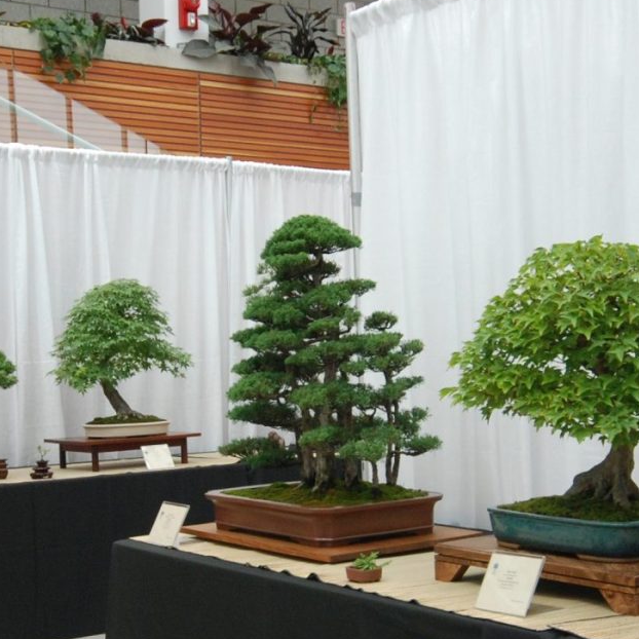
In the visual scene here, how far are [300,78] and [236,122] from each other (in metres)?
0.67

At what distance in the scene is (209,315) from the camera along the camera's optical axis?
4604 mm

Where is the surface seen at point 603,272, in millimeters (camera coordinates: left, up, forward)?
(-418, 69, 1595)

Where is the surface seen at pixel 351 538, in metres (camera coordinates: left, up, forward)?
(-0.06, -0.42, 2.02)

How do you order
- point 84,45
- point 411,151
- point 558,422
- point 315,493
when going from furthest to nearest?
point 84,45
point 411,151
point 315,493
point 558,422

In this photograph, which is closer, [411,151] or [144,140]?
[411,151]

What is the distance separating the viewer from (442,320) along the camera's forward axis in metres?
2.46

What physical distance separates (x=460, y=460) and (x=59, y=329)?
229cm

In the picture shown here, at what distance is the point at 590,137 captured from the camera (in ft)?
7.08

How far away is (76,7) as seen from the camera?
882cm

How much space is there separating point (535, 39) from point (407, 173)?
44 cm

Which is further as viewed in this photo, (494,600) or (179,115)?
(179,115)

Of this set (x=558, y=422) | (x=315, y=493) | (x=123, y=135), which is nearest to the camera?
(x=558, y=422)

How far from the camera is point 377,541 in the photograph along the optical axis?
206 cm

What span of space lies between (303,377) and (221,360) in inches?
95.8

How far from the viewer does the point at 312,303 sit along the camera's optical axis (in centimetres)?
217

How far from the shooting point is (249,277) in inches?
186

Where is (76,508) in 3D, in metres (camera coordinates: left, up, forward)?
(0.84, -0.65, 3.65)

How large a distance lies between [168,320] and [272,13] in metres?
5.80

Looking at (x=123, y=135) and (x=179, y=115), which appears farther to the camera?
(x=179, y=115)

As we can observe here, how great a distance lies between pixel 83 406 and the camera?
4277 mm

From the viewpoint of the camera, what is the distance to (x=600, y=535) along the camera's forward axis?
1554 millimetres

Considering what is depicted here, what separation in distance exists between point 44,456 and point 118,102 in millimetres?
3351
